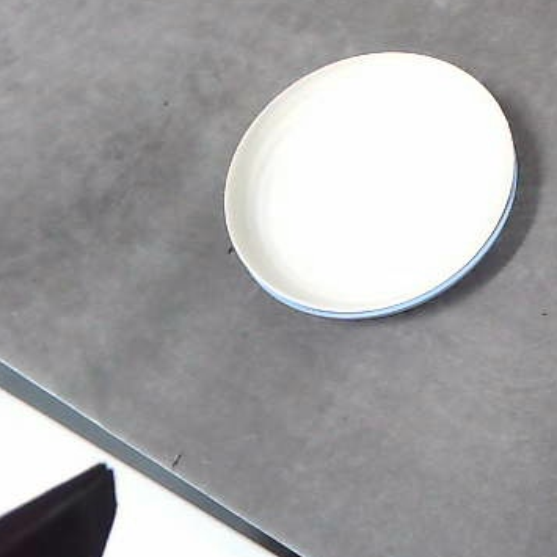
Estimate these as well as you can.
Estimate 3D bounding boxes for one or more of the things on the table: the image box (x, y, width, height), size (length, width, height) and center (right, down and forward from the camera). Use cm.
- white plate: [224, 53, 292, 266], [21.1, 19.7, 3.0], [6.0, -6.7, 49.8] cm

